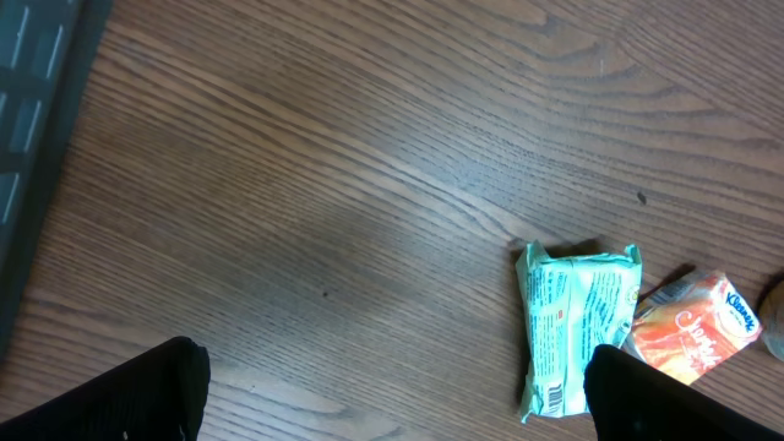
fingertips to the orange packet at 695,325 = 9.7 in
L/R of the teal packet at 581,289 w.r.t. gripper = right
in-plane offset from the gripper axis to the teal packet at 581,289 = right: 4.5 in and down: 2.7 in
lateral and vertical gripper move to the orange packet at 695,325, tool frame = right: 7.5 in and down: 3.8 in
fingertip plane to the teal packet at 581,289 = 5.0 in
